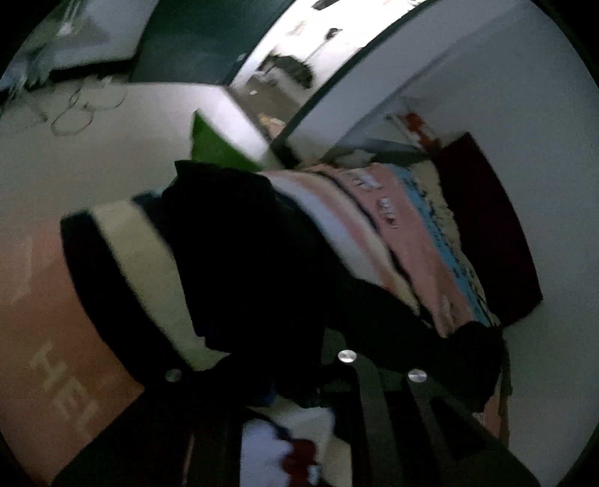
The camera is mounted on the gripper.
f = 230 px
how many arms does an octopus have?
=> An octopus has eight arms.
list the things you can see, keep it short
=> Striped bedding, black fabric, a dark red pillow or cushion, something green, cables on the floor, a dark green door and a doorway.
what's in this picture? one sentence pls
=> A dim, wide-angle view of a bed with colorful striped bedding and a dark piece of fabric in front of the gripper, with a bright doorway behind.
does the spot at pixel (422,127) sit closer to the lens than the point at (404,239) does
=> No
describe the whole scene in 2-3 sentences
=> It's a dimly lit room with a bed covered in multicolored striped bedding, and black cloth is bunched up near the gripper. A dark red cushion-like item leans by the pale wall on the right. At the back, light comes through a doorway, and cables lie on the pale floor to the left.
